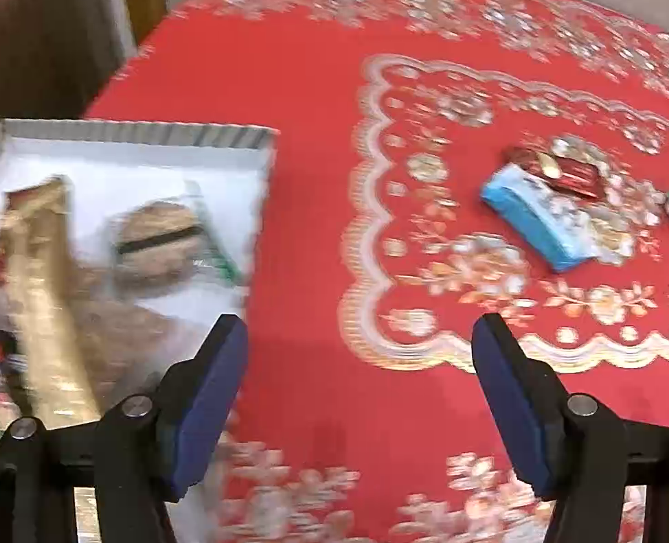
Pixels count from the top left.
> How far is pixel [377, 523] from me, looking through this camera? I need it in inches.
Looks like 6.9 inches.
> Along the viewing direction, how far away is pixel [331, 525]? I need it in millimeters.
173 millimeters or so.
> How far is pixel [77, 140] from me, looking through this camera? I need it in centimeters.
About 24.4 centimeters from the camera.
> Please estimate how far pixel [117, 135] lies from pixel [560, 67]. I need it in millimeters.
Straight line: 430 millimeters.
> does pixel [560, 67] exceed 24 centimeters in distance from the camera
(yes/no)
Yes.
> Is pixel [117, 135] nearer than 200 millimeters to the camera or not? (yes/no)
No.
